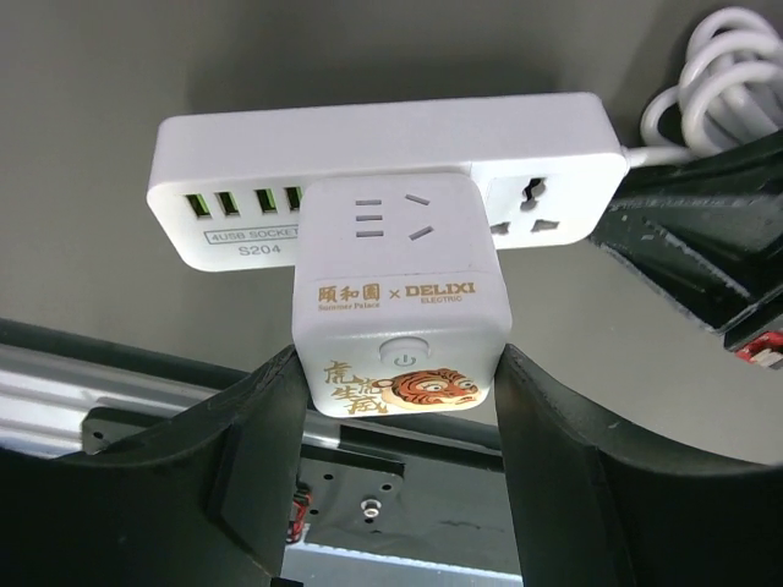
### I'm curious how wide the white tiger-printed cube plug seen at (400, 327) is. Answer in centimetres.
about 5.7 cm

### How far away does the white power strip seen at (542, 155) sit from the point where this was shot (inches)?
about 6.1 in

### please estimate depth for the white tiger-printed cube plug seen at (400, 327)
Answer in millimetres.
about 123 mm

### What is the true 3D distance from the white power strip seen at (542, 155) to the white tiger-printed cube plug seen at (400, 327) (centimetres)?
about 7.8 cm

